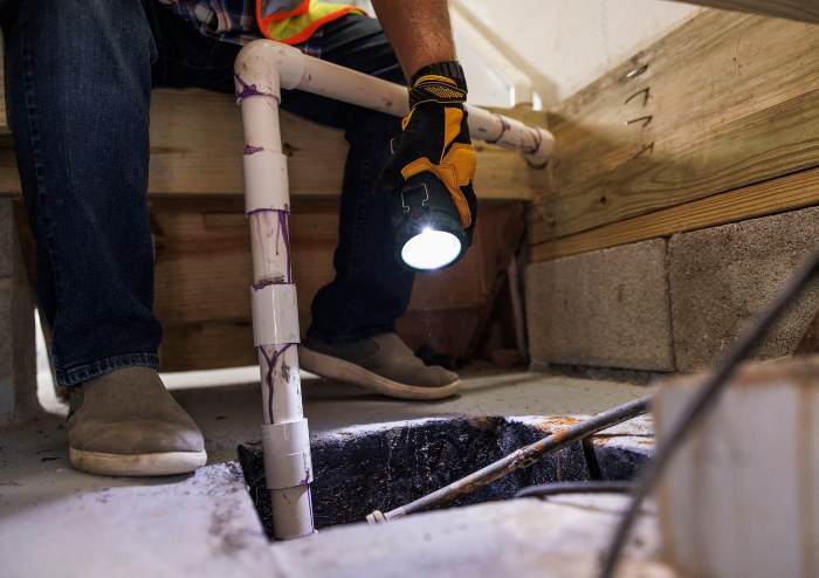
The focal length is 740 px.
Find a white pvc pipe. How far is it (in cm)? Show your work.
Pixel: (274, 243)
Edges: (274, 535), (334, 64)
Apparent size = √((334 − 274)² + (535 − 64)²) = 475 px
Actual size ≈ 62.3 cm
Depth = focal length × actual size ÷ apparent size = 740 × 62.3 ÷ 475 = 97.1 cm
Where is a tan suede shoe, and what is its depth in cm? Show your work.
Pixel: (379, 367)
Edges: (298, 350), (461, 384)
Apparent size = √((461 − 298)² + (384 − 350)²) = 167 px
Actual size ≈ 29.0 cm
Depth = focal length × actual size ÷ apparent size = 740 × 29.0 ÷ 167 = 128.5 cm
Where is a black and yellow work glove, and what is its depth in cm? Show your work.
Pixel: (436, 139)
Edges: (432, 64), (469, 240)
Apparent size = √((469 − 432)² + (240 − 64)²) = 180 px
Actual size ≈ 24.2 cm
Depth = focal length × actual size ÷ apparent size = 740 × 24.2 ÷ 180 = 99.5 cm
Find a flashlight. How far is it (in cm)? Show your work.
Pixel: (426, 225)
Edges: (417, 174), (435, 268)
Apparent size = √((435 − 417)² + (268 − 174)²) = 96 px
Actual size ≈ 12.8 cm
Depth = focal length × actual size ÷ apparent size = 740 × 12.8 ÷ 96 = 98.7 cm
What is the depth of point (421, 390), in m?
1.254
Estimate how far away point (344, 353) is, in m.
1.299
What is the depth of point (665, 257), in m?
1.243
